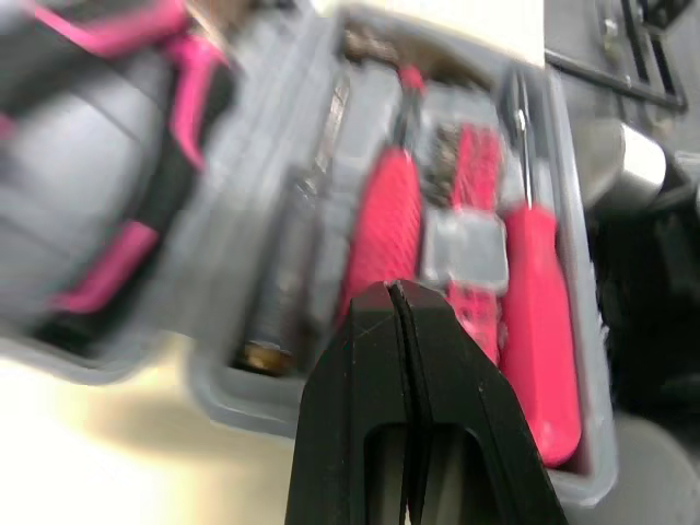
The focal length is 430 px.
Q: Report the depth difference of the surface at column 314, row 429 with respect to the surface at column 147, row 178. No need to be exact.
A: -68 millimeters
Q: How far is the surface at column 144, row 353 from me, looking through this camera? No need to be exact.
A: 106 millimeters
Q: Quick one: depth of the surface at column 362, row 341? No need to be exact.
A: 68 millimeters
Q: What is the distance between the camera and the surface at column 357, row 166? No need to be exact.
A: 153 millimeters
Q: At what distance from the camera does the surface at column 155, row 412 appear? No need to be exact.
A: 105 millimeters
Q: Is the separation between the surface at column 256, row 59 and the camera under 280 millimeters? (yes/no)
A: Yes
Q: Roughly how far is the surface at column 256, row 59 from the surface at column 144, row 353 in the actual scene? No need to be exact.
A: 116 millimeters
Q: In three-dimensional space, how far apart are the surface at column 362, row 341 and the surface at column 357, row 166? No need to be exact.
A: 97 millimeters
